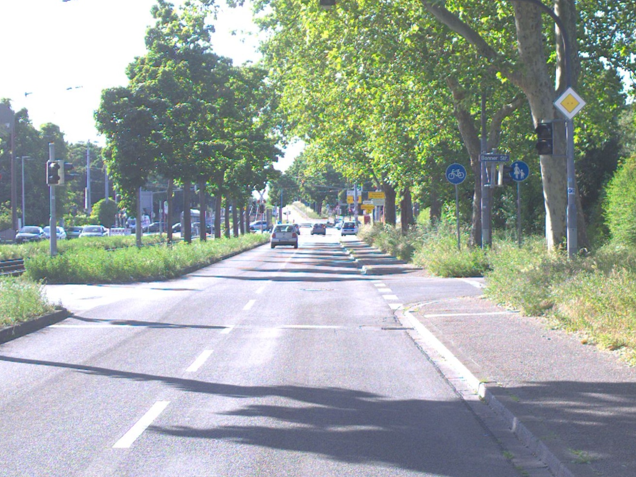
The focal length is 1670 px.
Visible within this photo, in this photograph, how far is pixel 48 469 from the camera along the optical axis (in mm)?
10124

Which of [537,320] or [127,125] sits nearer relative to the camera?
[537,320]

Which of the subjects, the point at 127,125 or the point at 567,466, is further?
the point at 127,125

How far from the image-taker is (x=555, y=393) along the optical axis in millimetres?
13891

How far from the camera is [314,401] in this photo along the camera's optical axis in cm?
1402

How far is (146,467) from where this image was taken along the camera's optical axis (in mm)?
10267

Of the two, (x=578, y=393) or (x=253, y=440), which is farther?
(x=578, y=393)

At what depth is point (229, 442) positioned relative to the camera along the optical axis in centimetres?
1145

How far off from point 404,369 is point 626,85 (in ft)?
92.4

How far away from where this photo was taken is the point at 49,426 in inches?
486

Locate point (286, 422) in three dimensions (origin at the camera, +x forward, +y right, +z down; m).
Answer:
(12.49, -0.24, 1.37)

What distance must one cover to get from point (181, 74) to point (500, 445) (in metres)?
48.6

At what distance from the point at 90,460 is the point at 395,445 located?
2.10 metres

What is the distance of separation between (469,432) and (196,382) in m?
4.32

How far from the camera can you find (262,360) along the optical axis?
59.6 feet

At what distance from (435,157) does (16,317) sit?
140 ft

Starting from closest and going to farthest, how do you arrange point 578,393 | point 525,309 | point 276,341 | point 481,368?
point 578,393 → point 481,368 → point 276,341 → point 525,309

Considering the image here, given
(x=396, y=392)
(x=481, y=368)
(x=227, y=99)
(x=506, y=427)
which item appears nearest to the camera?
(x=506, y=427)

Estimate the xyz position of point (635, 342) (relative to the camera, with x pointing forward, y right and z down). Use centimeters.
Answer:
(1786, 341, 111)

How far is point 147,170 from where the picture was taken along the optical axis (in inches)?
1956

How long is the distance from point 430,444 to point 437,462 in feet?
2.76

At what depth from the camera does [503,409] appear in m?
13.5

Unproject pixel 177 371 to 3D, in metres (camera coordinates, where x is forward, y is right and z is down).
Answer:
(16.95, -1.42, 1.34)
